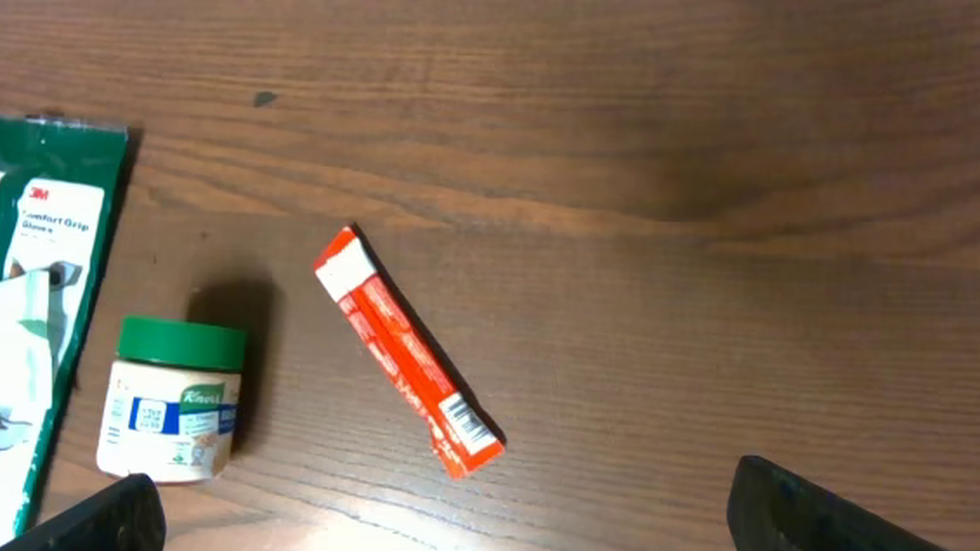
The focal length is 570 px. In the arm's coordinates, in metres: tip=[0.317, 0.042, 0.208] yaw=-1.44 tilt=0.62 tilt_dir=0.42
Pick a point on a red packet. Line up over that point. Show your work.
Red packet: at (467, 447)
Going straight down, the gripper lands at: (515, 438)
Gap right in the image ≈ -0.025 m
Gap up in the image ≈ -0.005 m
Image right, in the arm's axes = (cos(yaw), sin(yaw)) = (cos(-1.44), sin(-1.44)) = (0.130, -0.991)
Image up, in the arm's axes = (-sin(yaw), cos(yaw)) = (0.991, 0.130)
Move = gap right × image right + gap up × image up = -0.025 × (0.130, -0.991) + (-0.005) × (0.991, 0.130) = (-0.008, 0.024) m
Goal = tip + move = (0.317, 0.042) + (-0.008, 0.024) = (0.309, 0.066) m
Length of the move = √((-0.008)² + 0.024²) = 0.025 m
Lined up already (within 0.02 m)? 0.025 ≥ 0.02, so no
